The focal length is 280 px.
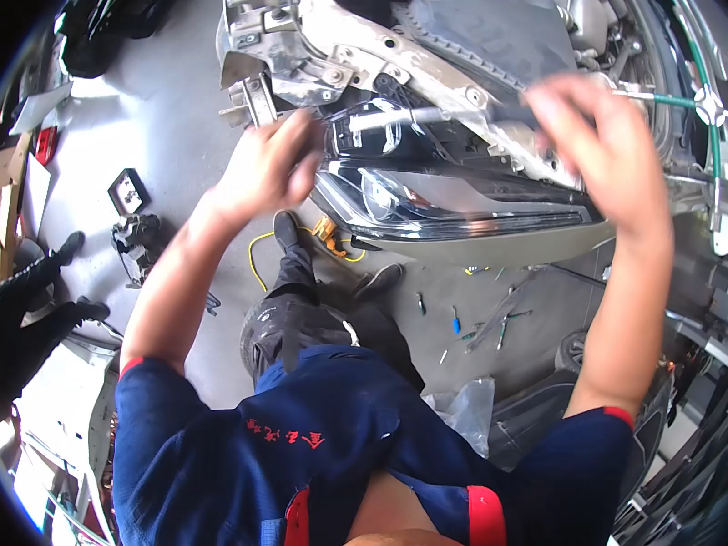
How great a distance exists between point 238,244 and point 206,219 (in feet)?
3.407

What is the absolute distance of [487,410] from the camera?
5.063ft

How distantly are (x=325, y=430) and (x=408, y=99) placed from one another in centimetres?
41.9

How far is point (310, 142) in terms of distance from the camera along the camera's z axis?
0.234m

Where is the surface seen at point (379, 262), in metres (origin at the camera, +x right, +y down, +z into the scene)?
(0.077, -0.055, 1.405)

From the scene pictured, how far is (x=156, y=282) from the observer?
24.0 cm

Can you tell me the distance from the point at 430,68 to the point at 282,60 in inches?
8.28

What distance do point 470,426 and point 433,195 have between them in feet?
4.909

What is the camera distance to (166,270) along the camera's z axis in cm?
24.3

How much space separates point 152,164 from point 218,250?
126.8 centimetres

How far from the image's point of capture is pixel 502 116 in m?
0.149

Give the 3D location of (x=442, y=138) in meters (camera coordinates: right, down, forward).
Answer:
(0.109, -0.195, 0.357)

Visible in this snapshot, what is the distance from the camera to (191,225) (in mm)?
255

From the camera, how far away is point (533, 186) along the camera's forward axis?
35.6cm

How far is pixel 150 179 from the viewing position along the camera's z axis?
3.331 ft

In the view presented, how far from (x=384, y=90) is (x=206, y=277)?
0.334 m

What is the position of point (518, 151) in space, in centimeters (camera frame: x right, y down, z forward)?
(24.2, -19.8, 36.4)

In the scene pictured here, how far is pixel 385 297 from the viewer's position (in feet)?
4.530
